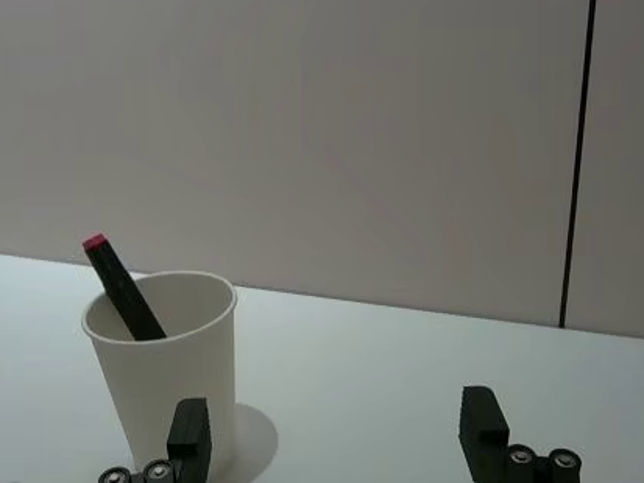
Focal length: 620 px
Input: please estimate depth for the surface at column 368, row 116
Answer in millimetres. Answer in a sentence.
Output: Along the camera's viewing axis, the surface at column 368, row 116 is 514 millimetres out.
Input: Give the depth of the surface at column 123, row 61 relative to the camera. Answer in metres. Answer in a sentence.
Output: Seen from the camera, the surface at column 123, row 61 lies at a depth of 0.574 metres.
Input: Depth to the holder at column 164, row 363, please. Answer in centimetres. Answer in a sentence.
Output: The holder at column 164, row 363 appears at a camera distance of 32.4 centimetres.
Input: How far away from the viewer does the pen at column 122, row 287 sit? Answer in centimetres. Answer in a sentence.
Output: From the viewpoint of this photo, the pen at column 122, row 287 is 37.2 centimetres away.
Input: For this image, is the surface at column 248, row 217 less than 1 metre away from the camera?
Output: Yes.
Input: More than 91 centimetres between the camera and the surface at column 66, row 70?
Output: No.
